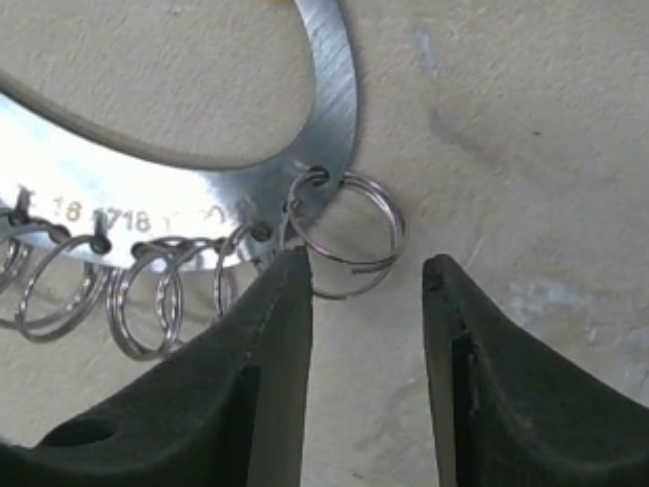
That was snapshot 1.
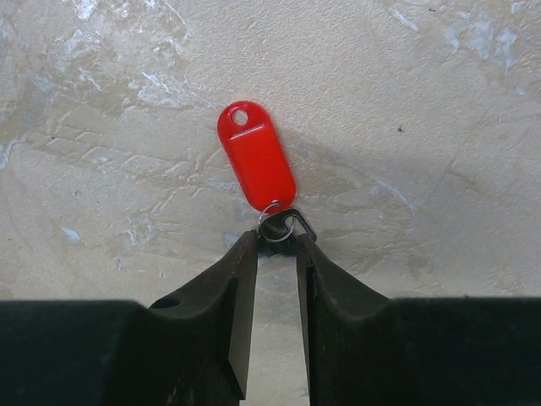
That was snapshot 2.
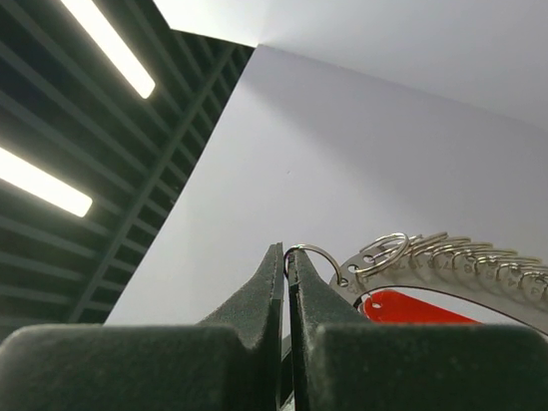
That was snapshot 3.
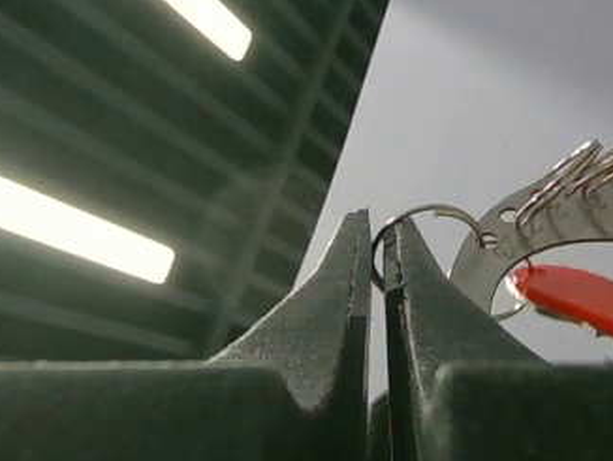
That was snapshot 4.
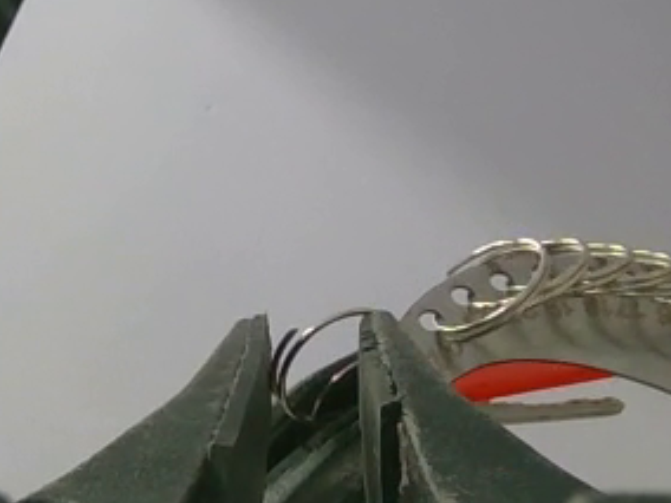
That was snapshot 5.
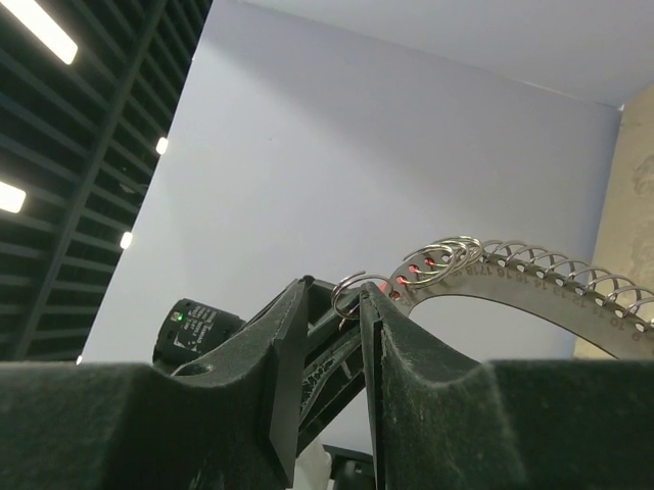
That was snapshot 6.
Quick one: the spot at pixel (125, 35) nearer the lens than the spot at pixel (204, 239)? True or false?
false
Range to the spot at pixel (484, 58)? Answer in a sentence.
In camera coordinates, the spot at pixel (484, 58) has a depth of 83.8 centimetres.
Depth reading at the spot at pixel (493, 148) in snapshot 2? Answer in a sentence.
From where the picture was taken, the spot at pixel (493, 148) in snapshot 2 is about 13.5 centimetres away.
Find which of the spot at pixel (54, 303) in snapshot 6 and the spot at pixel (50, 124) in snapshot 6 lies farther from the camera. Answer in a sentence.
Comparing how far the spot at pixel (54, 303) in snapshot 6 and the spot at pixel (50, 124) in snapshot 6 are from the camera, the farther is the spot at pixel (54, 303) in snapshot 6.
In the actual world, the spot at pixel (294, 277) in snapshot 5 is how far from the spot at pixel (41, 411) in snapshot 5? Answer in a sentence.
A string stretched from the spot at pixel (294, 277) in snapshot 5 to the spot at pixel (41, 411) in snapshot 5 would measure 24.8 centimetres.
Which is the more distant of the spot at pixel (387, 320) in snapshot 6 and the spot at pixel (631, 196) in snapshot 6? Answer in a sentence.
Between the spot at pixel (387, 320) in snapshot 6 and the spot at pixel (631, 196) in snapshot 6, the object deeper in the scene is the spot at pixel (631, 196) in snapshot 6.
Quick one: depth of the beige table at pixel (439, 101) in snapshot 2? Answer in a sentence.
From where the picture was taken, the beige table at pixel (439, 101) in snapshot 2 is about 12.7 centimetres away.
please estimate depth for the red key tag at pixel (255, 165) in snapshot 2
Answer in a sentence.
The scene depth at the red key tag at pixel (255, 165) in snapshot 2 is 13.3 centimetres.
